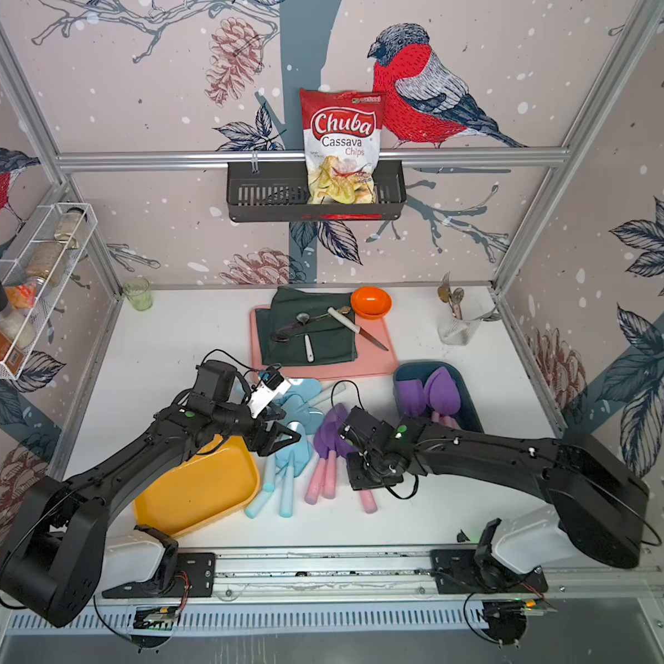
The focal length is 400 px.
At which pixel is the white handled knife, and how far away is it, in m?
(333, 313), 1.139 m
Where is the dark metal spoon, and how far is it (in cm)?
(283, 335), 110.2 cm
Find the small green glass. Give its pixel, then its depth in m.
(137, 289), 1.186 m
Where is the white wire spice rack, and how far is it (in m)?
(18, 303), 0.696 m
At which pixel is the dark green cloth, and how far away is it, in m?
(298, 330), 1.121 m
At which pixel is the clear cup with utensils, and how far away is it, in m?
(451, 327), 1.033 m
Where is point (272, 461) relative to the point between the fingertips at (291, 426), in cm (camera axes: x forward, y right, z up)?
5.1, -4.0, -8.8
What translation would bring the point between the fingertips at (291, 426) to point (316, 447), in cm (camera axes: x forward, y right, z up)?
9.7, 5.7, -7.2
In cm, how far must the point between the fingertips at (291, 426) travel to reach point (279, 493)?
15.2
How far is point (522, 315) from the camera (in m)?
1.168
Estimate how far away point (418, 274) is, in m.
1.254
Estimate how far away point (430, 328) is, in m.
1.124
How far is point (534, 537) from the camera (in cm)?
54.4
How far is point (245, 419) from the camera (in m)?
0.728
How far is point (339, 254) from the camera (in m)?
1.215
